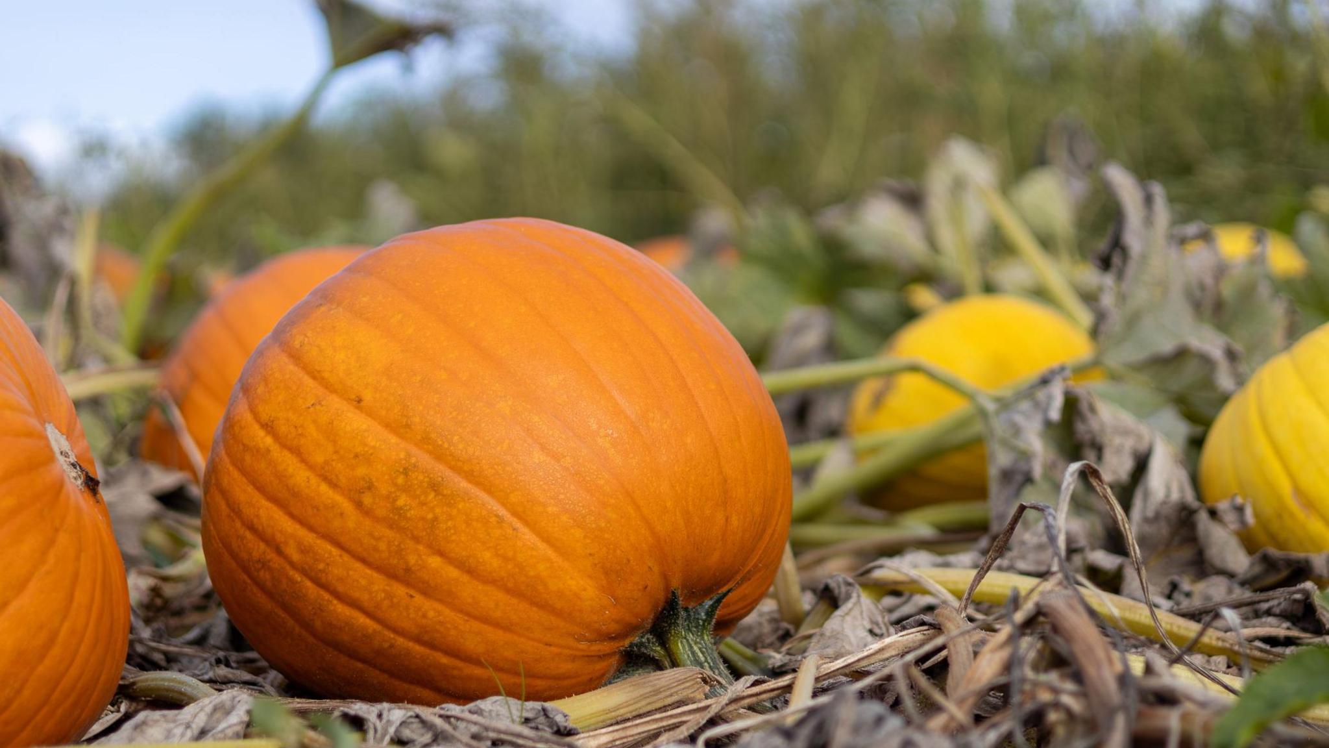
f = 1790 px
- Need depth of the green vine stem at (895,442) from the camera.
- Roughly 47.9in.
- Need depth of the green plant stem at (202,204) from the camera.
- Roughly 54.2in.
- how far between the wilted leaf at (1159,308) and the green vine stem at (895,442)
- Roughly 7.7in.
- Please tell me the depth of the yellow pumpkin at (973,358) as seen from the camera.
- Roughly 50.5in.
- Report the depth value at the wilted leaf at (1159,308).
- Roughly 46.2in.
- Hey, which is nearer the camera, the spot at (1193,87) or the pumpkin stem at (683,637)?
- The pumpkin stem at (683,637).
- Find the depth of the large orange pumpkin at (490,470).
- Roughly 33.7in.
